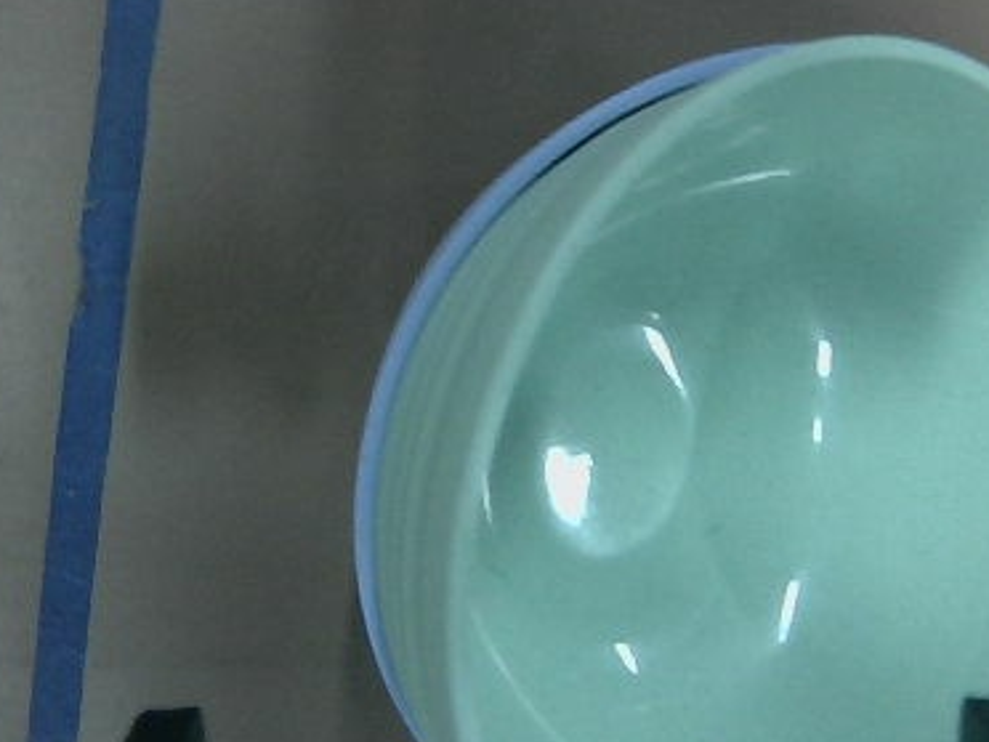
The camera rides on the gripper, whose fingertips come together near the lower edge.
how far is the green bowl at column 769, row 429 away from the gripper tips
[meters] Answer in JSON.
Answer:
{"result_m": 0.126}
